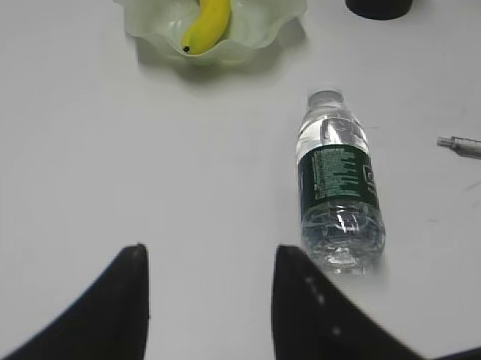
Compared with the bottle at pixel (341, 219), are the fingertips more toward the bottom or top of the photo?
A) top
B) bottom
B
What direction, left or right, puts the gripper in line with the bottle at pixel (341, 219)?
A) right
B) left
A
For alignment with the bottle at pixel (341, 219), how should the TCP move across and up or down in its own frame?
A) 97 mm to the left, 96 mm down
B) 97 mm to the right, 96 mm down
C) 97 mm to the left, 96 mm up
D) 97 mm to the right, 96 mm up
B
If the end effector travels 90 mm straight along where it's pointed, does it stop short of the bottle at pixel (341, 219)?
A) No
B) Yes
B
